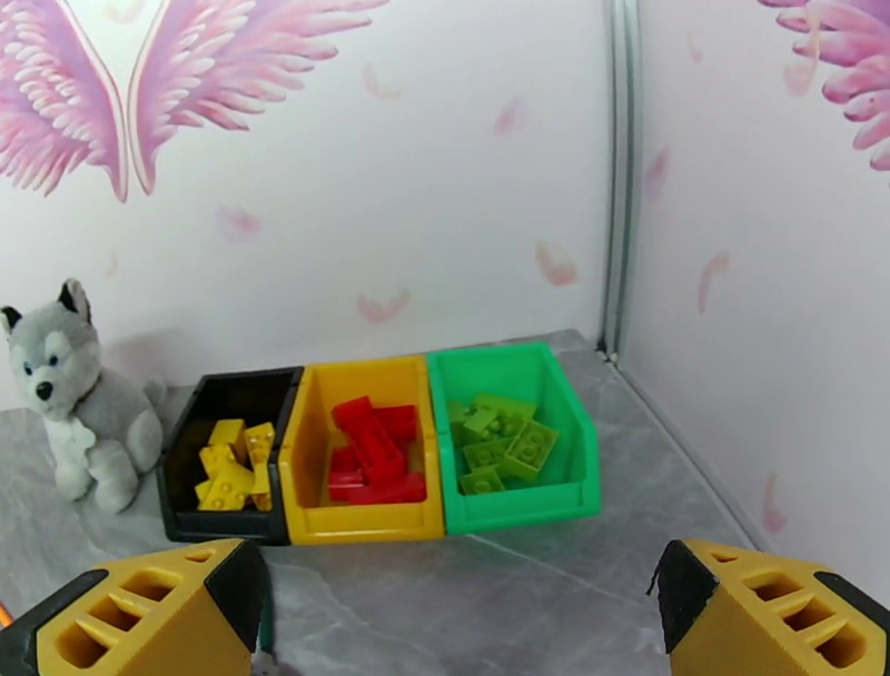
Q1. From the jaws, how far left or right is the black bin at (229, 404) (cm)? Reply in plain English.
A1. My estimate is 23.9 cm to the left.

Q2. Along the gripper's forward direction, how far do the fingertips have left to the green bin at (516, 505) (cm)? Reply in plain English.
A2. 18.4 cm.

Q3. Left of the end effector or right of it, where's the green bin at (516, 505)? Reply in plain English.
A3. I'm going with right.

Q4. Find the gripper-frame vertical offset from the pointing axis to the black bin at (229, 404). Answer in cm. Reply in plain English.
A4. For the arm to point straight at the black bin at (229, 404), its up/down shift in the end effector's frame is 17.9 cm down.

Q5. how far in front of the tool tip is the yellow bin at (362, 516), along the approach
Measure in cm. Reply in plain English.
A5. The yellow bin at (362, 516) is 17.4 cm ahead.

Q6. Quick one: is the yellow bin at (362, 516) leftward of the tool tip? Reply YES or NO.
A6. YES.

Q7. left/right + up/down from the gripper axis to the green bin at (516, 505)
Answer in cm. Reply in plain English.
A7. To center the green bin at (516, 505) on the tool axis, the gripper moves 4.3 cm to the right and 17.7 cm down.

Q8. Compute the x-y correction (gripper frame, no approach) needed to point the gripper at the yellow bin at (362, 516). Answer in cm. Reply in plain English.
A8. It's 7.2 cm to the left and 18.1 cm down.

